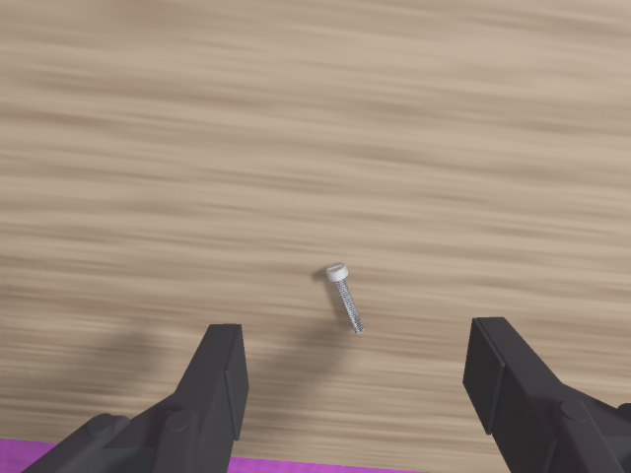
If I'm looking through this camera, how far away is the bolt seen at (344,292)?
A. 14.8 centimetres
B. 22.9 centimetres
A
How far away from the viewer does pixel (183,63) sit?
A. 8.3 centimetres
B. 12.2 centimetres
B
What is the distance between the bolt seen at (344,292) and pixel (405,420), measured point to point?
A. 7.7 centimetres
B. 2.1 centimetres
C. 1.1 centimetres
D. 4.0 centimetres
A
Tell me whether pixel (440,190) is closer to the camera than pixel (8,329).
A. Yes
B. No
A
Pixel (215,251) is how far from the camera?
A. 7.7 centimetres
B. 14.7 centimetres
B
